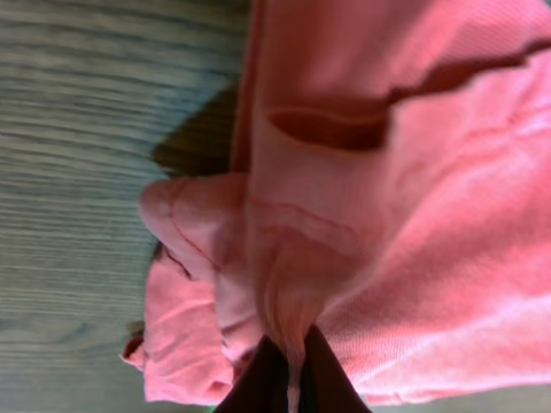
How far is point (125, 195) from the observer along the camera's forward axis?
129mm

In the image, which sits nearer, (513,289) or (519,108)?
(519,108)

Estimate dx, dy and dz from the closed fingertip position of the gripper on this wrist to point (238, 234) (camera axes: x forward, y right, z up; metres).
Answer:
(0.024, -0.016, 0.025)

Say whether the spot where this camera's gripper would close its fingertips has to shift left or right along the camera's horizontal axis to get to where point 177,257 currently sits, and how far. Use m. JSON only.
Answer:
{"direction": "left", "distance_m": 0.039}

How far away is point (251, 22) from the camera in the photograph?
9.1cm

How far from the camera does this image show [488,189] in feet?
0.38

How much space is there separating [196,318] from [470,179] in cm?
11.4

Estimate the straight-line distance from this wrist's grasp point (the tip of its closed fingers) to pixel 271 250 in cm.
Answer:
2.9

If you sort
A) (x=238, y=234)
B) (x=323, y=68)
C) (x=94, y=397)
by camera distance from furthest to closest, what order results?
1. (x=94, y=397)
2. (x=238, y=234)
3. (x=323, y=68)

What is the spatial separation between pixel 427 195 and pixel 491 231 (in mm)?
31

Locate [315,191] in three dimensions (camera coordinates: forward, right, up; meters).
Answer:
(0.108, 0.012, 0.004)

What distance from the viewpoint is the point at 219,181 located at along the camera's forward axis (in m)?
0.11

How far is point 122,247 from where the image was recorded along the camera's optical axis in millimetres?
147

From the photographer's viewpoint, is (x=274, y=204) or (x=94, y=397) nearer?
(x=274, y=204)

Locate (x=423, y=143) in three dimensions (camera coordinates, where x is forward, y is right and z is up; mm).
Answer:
(105, 42, 18)

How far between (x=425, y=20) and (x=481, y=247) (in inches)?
3.17

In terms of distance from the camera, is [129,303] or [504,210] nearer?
[504,210]

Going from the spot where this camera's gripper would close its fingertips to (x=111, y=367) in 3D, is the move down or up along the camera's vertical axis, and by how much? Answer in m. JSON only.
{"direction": "down", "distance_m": 0.059}

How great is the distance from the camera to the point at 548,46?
9.1cm

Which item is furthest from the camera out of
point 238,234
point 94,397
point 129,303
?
point 94,397

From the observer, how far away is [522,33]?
0.09 metres

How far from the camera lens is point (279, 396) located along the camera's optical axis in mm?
63

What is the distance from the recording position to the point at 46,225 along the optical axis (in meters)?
0.14

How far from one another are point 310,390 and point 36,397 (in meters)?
0.26

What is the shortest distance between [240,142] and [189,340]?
9.3cm

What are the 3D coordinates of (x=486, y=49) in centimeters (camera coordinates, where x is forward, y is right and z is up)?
(9.2, 5.4, 4.0)

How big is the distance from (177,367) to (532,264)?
15.2cm
